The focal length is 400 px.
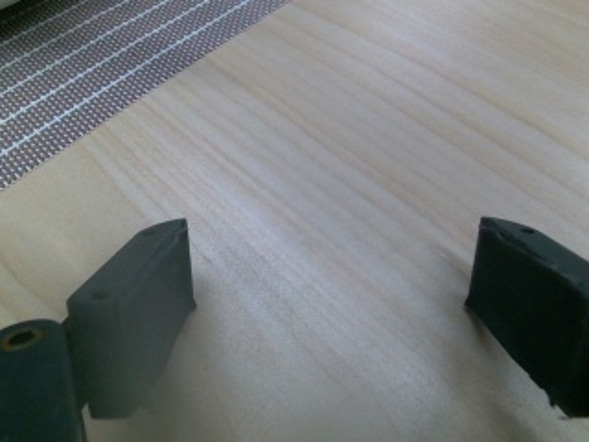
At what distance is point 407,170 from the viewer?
12.4cm

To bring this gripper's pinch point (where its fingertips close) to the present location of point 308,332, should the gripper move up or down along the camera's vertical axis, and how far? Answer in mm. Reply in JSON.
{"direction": "down", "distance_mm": 22}

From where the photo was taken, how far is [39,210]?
0.387 feet

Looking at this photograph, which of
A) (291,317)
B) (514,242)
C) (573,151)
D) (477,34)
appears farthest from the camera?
(477,34)

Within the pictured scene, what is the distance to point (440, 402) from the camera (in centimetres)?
9.2

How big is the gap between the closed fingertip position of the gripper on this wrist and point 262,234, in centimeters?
1.9

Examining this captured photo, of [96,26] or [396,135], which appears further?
[96,26]

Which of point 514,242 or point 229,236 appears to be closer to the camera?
point 514,242

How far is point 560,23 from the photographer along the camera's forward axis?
0.16 m

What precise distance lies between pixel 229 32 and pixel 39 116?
0.07 m

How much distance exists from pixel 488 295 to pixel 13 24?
0.645 feet

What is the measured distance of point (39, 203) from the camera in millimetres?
119

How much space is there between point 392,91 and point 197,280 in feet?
0.30

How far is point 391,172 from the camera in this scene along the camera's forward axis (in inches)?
4.85

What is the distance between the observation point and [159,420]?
0.297 feet

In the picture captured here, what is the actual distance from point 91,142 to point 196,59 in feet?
0.16

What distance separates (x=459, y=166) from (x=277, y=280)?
0.07 meters

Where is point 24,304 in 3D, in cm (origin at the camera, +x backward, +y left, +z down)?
(-10.4, 7.0, 2.2)

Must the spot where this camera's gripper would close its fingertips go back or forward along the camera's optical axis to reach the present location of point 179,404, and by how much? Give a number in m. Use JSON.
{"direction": "back", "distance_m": 0.020}

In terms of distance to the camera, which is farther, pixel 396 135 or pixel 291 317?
pixel 396 135

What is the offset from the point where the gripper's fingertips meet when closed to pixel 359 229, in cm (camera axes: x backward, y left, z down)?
(-0.1, -0.9, -0.4)

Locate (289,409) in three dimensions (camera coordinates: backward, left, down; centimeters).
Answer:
(-9.1, 0.1, 4.3)

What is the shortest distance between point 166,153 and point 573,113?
0.449 feet

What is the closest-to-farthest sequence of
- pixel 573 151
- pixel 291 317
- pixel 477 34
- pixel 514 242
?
pixel 514 242 < pixel 291 317 < pixel 573 151 < pixel 477 34

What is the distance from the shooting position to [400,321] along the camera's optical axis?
0.331 ft

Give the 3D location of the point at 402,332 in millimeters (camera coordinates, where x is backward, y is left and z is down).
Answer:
(-100, -27, 28)

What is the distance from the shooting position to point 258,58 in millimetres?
149
